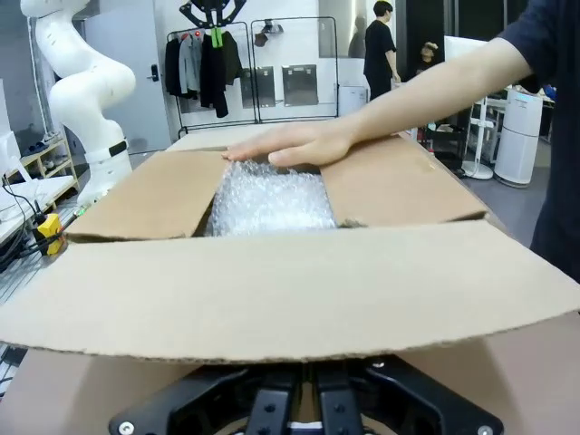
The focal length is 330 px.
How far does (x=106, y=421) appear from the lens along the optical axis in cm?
19.3

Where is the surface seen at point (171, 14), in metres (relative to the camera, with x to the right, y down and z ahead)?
(-1.468, -2.613, 3.203)

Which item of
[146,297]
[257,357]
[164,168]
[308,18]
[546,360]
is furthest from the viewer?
[308,18]

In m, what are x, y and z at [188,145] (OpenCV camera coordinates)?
(-0.153, -0.120, 0.456)

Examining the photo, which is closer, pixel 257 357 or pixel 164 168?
pixel 257 357

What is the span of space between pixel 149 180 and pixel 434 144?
283.7cm

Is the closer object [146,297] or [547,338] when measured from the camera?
[146,297]

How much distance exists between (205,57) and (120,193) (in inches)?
147.47

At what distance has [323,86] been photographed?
3.779m

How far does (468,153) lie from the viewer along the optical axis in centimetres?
291.8

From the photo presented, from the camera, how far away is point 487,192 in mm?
2368

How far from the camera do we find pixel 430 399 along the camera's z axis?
86 millimetres

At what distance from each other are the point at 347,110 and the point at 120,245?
3905mm

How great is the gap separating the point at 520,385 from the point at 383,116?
0.342 meters

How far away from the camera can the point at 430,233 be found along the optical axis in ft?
0.662

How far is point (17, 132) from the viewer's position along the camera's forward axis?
234.6 cm

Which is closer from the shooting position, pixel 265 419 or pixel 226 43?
pixel 265 419

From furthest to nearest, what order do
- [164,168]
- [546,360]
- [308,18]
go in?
[308,18] > [164,168] > [546,360]

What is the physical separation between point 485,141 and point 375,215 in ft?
11.084

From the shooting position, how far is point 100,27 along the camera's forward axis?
2.939 metres

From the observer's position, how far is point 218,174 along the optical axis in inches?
13.61

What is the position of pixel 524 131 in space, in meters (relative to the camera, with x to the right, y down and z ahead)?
(2.007, -0.807, 2.185)

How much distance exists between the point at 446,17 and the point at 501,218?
2878 mm
